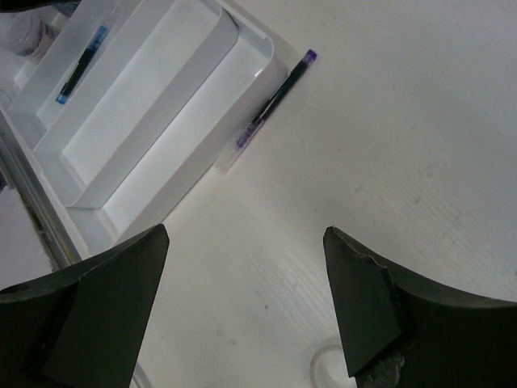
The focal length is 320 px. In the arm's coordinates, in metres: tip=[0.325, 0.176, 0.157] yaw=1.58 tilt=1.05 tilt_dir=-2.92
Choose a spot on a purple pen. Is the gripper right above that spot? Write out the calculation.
Purple pen: at (250, 131)
Going straight down, the gripper lands at: (307, 236)
Offset right in the image ~ -0.052 m
Offset up in the image ~ 0.100 m
Image right, in the arm's axes = (cos(yaw), sin(yaw)) = (cos(1.58), sin(1.58)) = (-0.009, 1.000)
Image up, in the arm's axes = (-sin(yaw), cos(yaw)) = (-1.000, -0.009)
Move = offset right * image right + offset up * image up = -0.052 * (-0.009, 1.000) + 0.100 * (-1.000, -0.009) = (-0.100, -0.053) m
Target = tip + move = (0.325, 0.176) + (-0.100, -0.053) = (0.225, 0.123) m
Distance to move = sqrt((-0.100)**2 + (-0.053)**2) = 0.113 m
Lined up (within 0.02 m)? 0.113 >= 0.02, so no
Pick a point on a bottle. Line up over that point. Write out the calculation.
Bottle: at (27, 36)
Going straight down, the gripper lands at: (307, 236)
Offset right in the image ~ -0.327 m
Offset up in the image ~ 0.236 m
Image right, in the arm's axes = (cos(yaw), sin(yaw)) = (cos(1.58), sin(1.58)) = (-0.009, 1.000)
Image up, in the arm's axes = (-sin(yaw), cos(yaw)) = (-1.000, -0.009)
Move = offset right * image right + offset up * image up = -0.327 * (-0.009, 1.000) + 0.236 * (-1.000, -0.009) = (-0.233, -0.329) m
Target = tip + move = (0.325, 0.176) + (-0.233, -0.329) = (0.092, -0.153) m
Distance to move = sqrt((-0.233)**2 + (-0.329)**2) = 0.403 m
Lined up before the move (within 0.02 m)? 0.403 >= 0.02, so no
